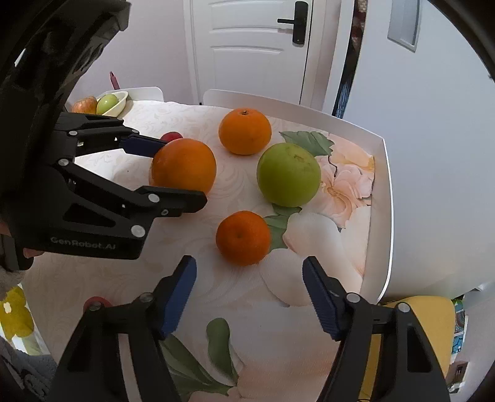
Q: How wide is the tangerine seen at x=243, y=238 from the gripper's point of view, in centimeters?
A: 3.5 centimeters
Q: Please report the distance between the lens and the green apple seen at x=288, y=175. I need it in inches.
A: 5.1 inches
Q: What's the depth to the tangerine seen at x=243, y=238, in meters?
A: 0.114 meters
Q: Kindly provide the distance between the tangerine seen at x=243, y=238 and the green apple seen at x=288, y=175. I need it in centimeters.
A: 5.5 centimeters
